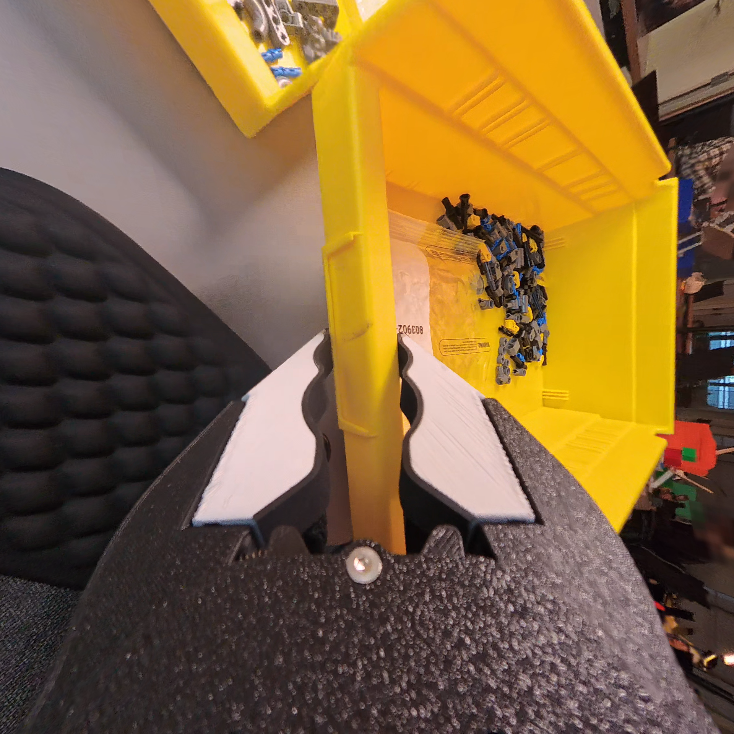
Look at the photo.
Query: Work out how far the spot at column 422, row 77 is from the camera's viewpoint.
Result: approximately 4.6 inches
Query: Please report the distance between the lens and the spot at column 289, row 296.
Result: approximately 8.1 inches
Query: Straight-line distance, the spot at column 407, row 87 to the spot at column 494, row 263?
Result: approximately 6.1 inches
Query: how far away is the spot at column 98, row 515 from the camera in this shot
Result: approximately 5.0 inches
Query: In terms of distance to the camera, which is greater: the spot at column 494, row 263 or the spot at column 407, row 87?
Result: the spot at column 494, row 263
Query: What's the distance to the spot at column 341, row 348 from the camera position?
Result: approximately 5.1 inches
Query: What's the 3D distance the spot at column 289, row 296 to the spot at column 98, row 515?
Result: approximately 5.8 inches
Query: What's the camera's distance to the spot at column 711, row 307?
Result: approximately 142.6 inches
